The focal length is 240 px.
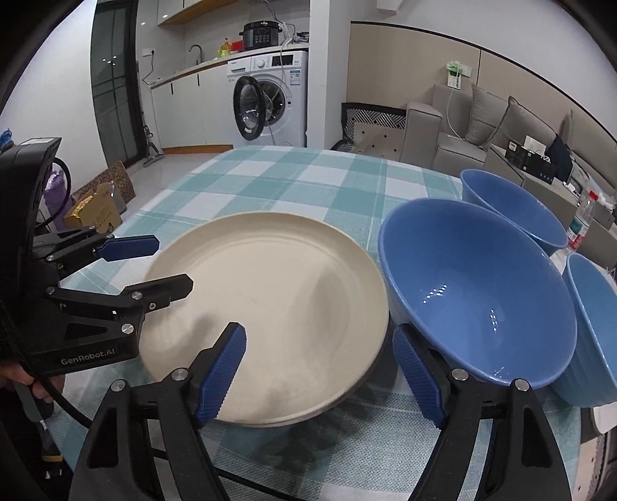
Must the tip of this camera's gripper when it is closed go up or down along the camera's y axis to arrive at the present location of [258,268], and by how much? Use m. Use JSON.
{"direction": "up", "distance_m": 0.035}

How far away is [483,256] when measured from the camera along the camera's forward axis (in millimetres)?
180

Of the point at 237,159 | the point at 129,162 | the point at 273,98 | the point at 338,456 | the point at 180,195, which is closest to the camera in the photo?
the point at 338,456

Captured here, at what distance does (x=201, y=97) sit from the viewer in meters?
1.459

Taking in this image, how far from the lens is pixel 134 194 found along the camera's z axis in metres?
1.312

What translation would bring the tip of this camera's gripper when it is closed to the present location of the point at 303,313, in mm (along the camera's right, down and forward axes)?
(-14, 1, 58)

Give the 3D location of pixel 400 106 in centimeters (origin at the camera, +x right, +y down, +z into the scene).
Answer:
(65.6, -128.4, 150.4)

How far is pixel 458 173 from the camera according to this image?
1040 mm

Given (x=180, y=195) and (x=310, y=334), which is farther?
(x=180, y=195)

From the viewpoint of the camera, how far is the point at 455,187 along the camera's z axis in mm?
404

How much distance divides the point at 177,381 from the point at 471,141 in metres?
1.854

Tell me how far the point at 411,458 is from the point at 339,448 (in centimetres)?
5.1

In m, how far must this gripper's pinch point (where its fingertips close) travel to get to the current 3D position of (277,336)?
0.057

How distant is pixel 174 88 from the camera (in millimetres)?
1415

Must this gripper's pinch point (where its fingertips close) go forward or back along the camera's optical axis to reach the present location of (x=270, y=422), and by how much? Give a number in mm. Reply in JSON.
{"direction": "back", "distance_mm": 27}

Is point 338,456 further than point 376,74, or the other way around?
point 376,74

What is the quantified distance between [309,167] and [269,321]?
33.4cm

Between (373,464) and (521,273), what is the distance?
0.195 metres

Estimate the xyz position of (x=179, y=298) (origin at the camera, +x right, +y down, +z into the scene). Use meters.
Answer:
(-0.096, 0.023, 0.140)

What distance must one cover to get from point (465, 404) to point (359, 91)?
211.1cm

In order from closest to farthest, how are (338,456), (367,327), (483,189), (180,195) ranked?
(338,456) → (367,327) → (483,189) → (180,195)

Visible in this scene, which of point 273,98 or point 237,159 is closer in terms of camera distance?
point 237,159

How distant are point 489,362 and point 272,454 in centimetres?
17.4

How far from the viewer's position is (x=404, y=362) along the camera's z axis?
0.090 metres

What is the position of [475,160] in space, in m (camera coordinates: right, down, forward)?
(0.818, -0.552, 0.949)

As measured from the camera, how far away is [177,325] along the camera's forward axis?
0.161 metres

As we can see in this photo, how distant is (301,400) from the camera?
5.09 inches
